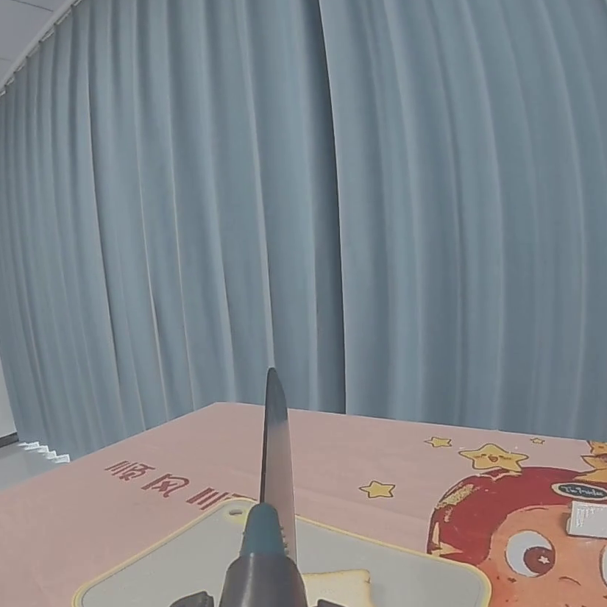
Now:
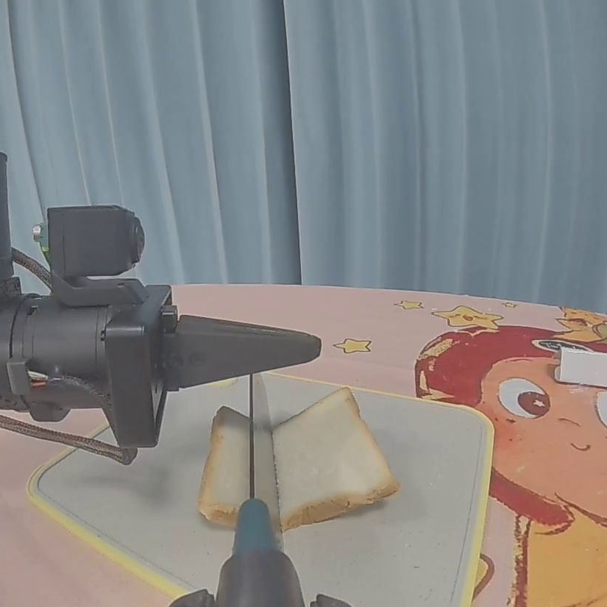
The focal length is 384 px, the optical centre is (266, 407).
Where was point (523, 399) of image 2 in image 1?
[529, 555]
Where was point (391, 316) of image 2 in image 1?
[418, 455]
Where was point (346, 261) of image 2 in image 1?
[390, 380]
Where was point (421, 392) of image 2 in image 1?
[432, 547]
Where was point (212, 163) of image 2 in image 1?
[266, 282]
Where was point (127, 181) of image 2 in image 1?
[189, 291]
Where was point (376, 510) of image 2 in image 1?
out of view
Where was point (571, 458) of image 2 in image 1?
out of view
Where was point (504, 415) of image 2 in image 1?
[506, 573]
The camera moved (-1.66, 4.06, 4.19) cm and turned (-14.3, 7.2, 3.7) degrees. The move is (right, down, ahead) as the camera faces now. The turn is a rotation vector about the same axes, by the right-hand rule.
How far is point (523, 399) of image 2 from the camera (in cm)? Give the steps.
In image 1: (529, 555)
Lens distortion: too large to triangulate
Depth by eye: about 25.8 cm
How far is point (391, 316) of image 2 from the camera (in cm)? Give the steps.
In image 1: (418, 455)
Lens distortion: too large to triangulate
Depth by eye: about 43.6 cm
